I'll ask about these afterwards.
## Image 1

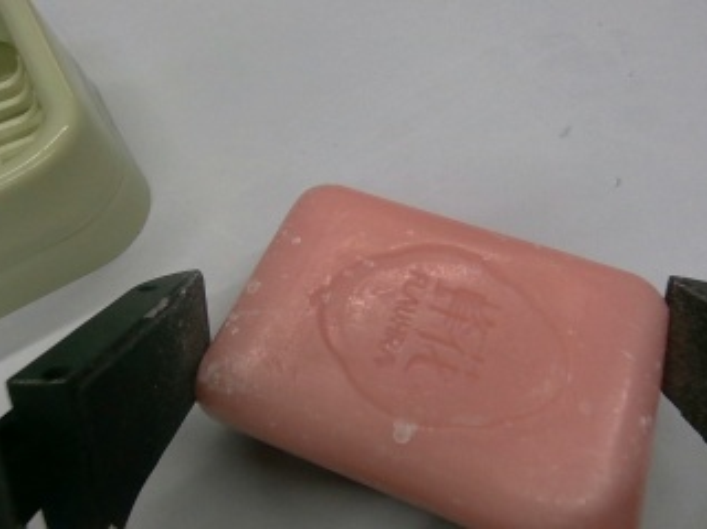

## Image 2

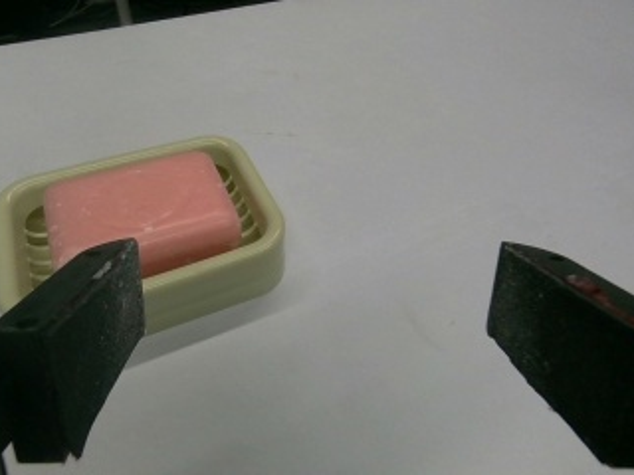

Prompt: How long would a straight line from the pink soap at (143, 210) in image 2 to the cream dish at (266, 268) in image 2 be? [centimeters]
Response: 5.9 centimeters.

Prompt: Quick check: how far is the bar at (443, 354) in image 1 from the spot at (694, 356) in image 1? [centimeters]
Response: 4.2 centimeters.

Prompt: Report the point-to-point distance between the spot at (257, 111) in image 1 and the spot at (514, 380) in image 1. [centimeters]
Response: 11.4 centimeters.

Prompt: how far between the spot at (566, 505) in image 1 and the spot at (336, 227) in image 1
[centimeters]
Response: 6.1 centimeters.

